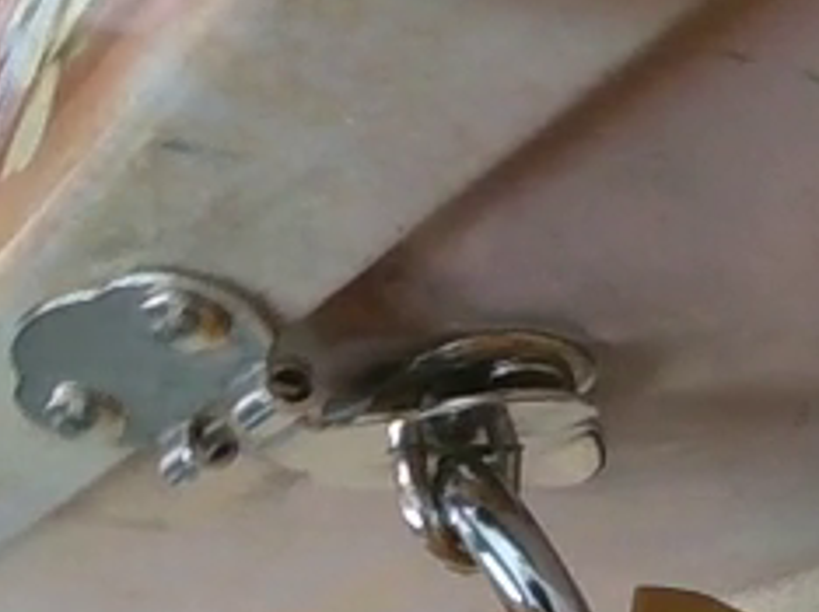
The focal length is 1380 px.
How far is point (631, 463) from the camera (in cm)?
10.5
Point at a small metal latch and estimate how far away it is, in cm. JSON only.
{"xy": [155, 361], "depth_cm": 7.4}
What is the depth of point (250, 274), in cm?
7.1
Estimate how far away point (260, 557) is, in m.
0.13
